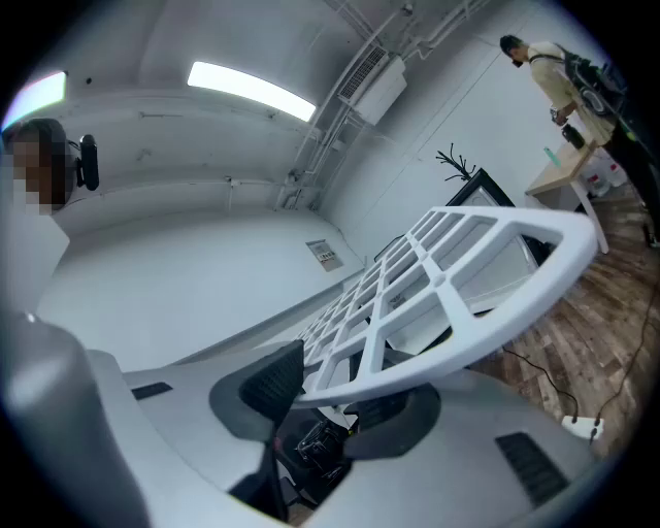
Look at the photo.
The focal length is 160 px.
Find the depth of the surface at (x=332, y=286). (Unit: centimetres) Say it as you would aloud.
One hundred ninety-seven centimetres
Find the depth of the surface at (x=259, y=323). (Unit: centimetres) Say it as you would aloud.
One hundred twenty-four centimetres
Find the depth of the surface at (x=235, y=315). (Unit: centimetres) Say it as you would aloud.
One hundred seventeen centimetres
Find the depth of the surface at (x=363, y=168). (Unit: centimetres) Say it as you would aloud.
Two hundred sixteen centimetres
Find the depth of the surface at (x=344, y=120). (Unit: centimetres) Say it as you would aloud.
One hundred sixty-eight centimetres
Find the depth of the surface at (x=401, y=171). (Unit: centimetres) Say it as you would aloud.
One hundred eighty-five centimetres
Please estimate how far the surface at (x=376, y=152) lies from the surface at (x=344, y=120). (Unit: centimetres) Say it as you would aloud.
Sixty-four centimetres
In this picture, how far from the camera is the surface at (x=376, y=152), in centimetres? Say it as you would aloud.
One hundred ninety-five centimetres
